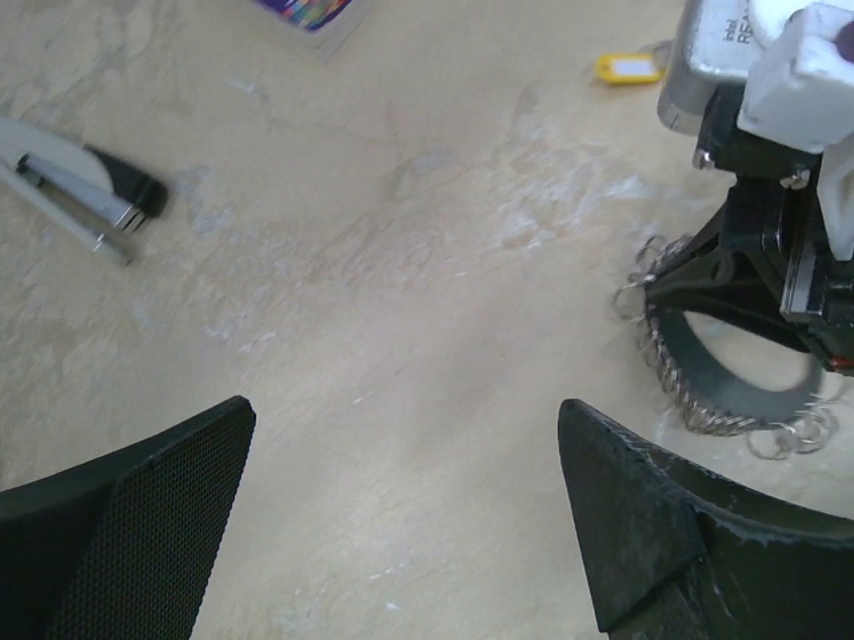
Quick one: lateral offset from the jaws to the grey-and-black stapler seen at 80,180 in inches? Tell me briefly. Approximately 9.1 in to the left.
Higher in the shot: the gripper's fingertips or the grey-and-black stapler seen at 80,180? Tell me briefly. In the shot, the grey-and-black stapler seen at 80,180 appears higher than the gripper's fingertips.
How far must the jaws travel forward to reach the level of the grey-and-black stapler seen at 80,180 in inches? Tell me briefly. 9.1 in.
